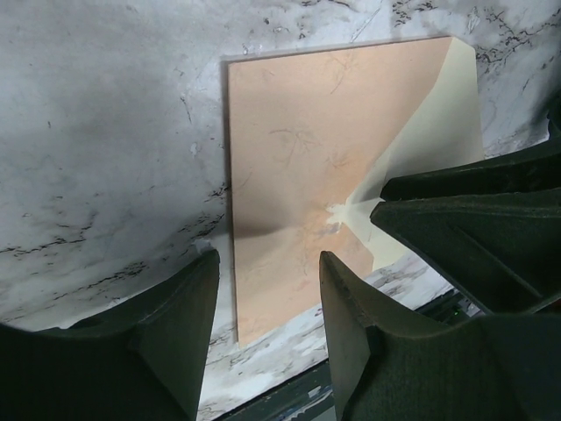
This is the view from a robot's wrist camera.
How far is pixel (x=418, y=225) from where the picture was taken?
0.166 meters

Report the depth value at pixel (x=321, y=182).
0.160 meters

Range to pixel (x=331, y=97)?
0.135 meters

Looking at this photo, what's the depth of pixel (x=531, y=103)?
0.250 meters

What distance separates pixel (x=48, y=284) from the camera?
0.114 meters

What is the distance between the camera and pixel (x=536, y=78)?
0.231 meters

